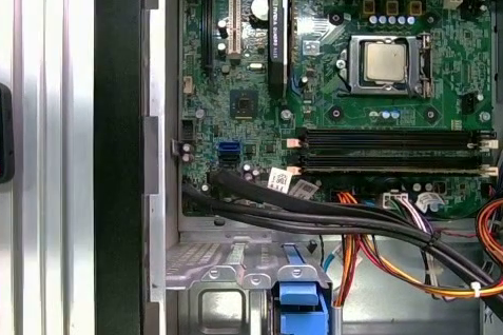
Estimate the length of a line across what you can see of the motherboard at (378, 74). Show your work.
Real span ≈ 24.3 cm
Opposite edges: (181, 74), (491, 74)
Apparent span = 491 - 181 = 310 px
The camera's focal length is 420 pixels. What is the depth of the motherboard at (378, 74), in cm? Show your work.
Distance from the camera = focal length · real span / apparent span = 420 · 24.3 / 310 = 32.9 cm
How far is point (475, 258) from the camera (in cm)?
33.3
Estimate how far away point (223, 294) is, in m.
0.334
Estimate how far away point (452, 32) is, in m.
0.326
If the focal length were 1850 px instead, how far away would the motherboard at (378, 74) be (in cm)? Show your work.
Distance from the camera = focal length · real span / apparent span = 1850 · 24.3 / 310 = 145.0 cm
